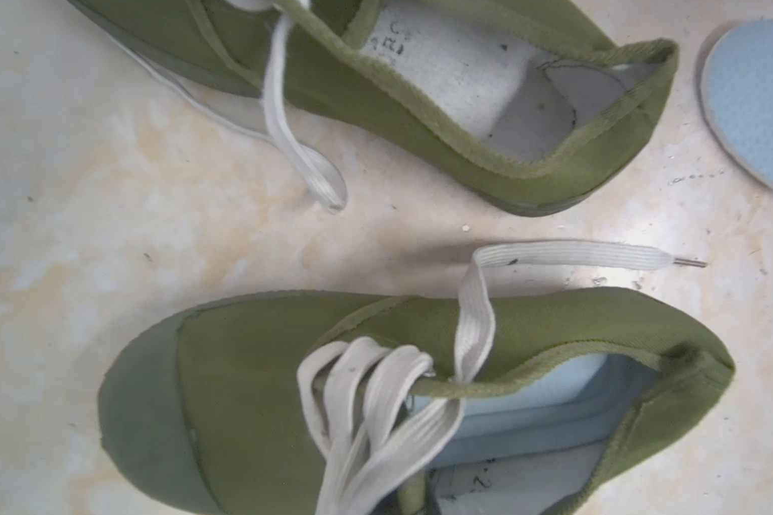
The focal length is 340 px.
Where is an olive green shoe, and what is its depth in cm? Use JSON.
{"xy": [449, 422], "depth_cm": 8.5}
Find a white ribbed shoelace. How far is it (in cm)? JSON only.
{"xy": [372, 466], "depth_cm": 7.7}
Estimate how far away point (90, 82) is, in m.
0.154
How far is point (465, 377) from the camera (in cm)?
9.8
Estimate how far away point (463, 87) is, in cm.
16.2
